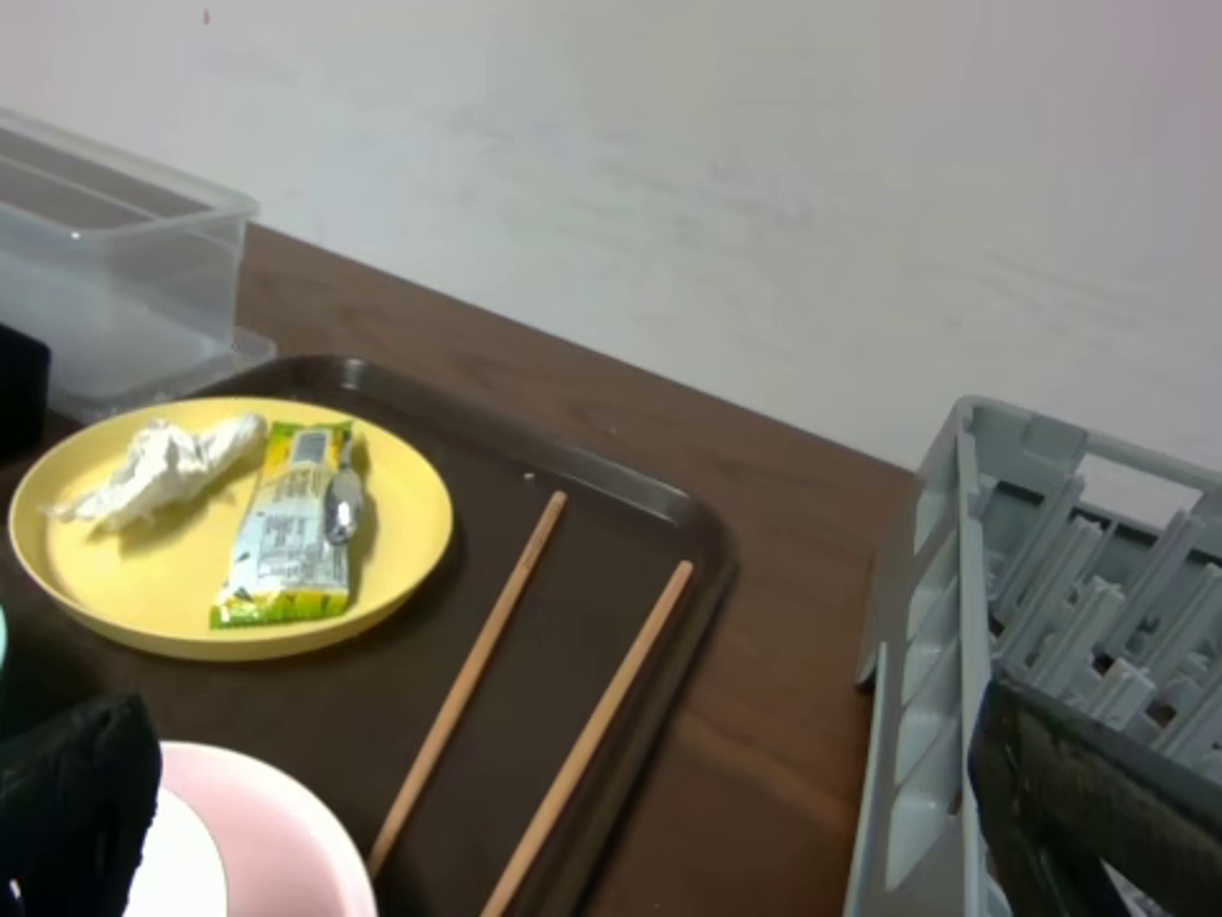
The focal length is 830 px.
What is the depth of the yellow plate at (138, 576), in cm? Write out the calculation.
Physical size ≈ 18.0 cm
Edge pixels: (11, 528), (449, 528)
Apparent size = 449 - 11 = 438 px
Depth = focal length × physical size / apparent size = 830 × 18.0 / 438 = 34.1 cm
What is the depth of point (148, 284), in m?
0.434
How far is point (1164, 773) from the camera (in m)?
0.070
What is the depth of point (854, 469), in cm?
57.0
